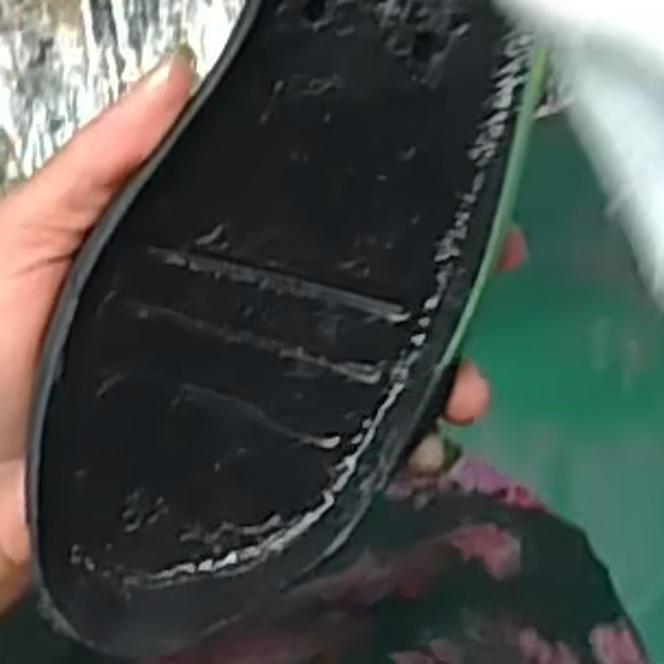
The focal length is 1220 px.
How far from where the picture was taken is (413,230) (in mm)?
288

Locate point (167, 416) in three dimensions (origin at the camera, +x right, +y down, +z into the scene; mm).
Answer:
(-38, 19, 288)

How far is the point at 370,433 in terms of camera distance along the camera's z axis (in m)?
0.297

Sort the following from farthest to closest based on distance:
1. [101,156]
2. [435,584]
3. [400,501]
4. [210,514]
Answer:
[400,501], [435,584], [210,514], [101,156]

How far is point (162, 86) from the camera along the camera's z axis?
0.255 metres

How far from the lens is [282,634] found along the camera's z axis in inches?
17.26

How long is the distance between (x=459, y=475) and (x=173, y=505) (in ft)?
1.166

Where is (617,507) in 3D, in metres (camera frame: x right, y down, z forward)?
(0.287, 0.173, 1.279)

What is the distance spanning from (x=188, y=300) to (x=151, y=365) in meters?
0.017

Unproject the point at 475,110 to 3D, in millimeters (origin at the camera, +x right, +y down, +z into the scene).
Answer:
(33, -51, 277)

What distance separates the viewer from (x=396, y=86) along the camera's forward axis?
0.904 feet

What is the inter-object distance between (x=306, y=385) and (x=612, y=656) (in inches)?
11.09

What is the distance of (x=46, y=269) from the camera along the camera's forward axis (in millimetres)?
275

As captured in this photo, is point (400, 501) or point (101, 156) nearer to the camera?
point (101, 156)

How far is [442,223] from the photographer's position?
0.286 meters

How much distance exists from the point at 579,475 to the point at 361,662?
90.3 cm

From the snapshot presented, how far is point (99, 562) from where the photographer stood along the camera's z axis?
0.284 metres

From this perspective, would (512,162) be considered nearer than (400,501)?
Yes

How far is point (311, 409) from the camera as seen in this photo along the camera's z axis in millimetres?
297

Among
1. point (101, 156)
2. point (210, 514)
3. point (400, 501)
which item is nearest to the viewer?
point (101, 156)

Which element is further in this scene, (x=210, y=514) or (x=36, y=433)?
(x=210, y=514)

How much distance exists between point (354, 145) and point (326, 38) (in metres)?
0.026

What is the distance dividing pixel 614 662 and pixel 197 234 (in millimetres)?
320
